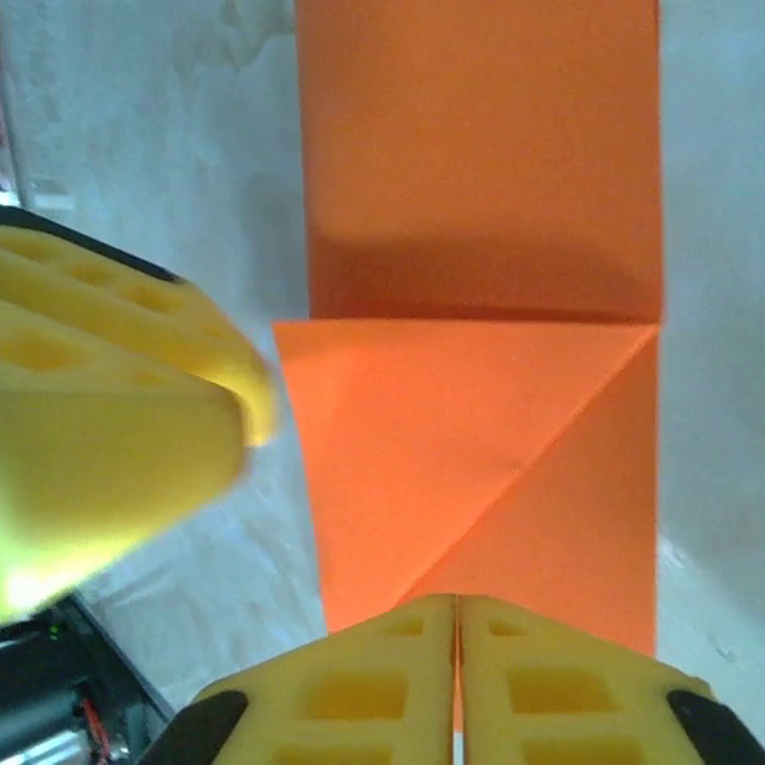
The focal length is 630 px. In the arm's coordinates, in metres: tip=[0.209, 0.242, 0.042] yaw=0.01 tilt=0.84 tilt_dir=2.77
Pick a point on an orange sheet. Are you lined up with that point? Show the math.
Orange sheet: at (470, 370)
Where the gripper would land, going straight down: (586, 558)
Error right in the image ≈ -0.028 m
Error up in the image ≈ 0.032 m
Image right, in the arm's axes = (cos(yaw), sin(yaw)) = (cos(0.01), sin(0.01)) = (1.000, 0.010)
Image up, in the arm's axes = (-sin(yaw), cos(yaw)) = (-0.010, 1.000)
Move = error right × image right + error up × image up = -0.028 × (1.000, 0.010) + 0.032 × (-0.010, 1.000) = (-0.028, 0.032) m
Target = tip + move = (0.209, 0.242) + (-0.028, 0.032) = (0.181, 0.274) m
Distance to move = √((-0.028)² + 0.032²) = 0.043 m
Lined up (within 0.02 m)? 0.043 ≥ 0.02, so no
